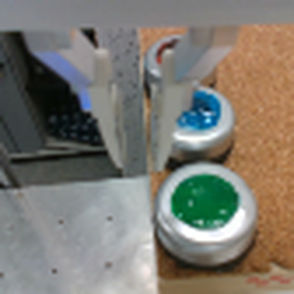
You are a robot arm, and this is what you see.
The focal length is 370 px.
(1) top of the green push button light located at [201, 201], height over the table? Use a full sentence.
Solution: The top of the green push button light located at [201, 201] is 0.042 m above the table.
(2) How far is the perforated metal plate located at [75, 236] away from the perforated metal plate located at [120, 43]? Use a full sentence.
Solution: The straight-line distance between the perforated metal plate located at [75, 236] and the perforated metal plate located at [120, 43] is 0.601 m.
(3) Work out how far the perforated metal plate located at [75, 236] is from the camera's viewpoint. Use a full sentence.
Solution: The perforated metal plate located at [75, 236] appears at a camera distance of 0.742 m.
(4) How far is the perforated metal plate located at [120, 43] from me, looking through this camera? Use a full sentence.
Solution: The camera's distance to the perforated metal plate located at [120, 43] comes out to 1.090 m.
